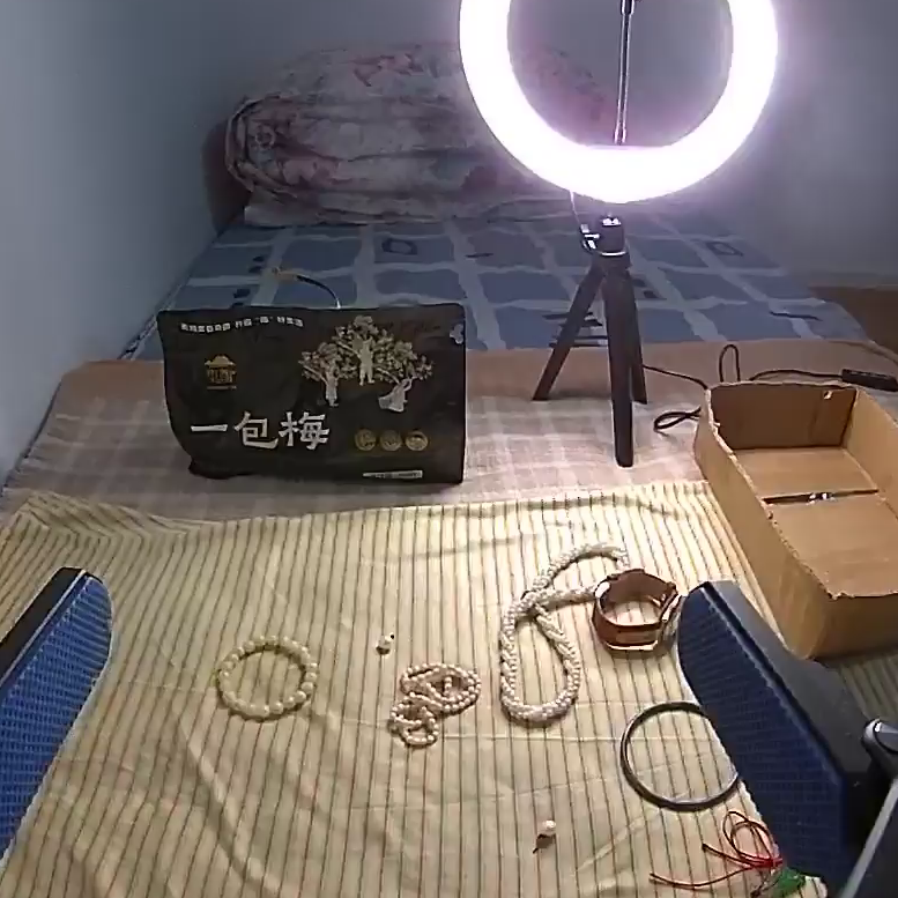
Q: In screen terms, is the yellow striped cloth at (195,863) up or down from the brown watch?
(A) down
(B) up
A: A
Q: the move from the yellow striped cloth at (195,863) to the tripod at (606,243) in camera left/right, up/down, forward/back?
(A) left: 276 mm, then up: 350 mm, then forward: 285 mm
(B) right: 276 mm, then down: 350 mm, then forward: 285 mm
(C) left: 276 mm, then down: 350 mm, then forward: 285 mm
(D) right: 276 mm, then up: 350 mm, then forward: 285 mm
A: D
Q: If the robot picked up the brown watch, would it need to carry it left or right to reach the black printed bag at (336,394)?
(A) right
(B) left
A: B
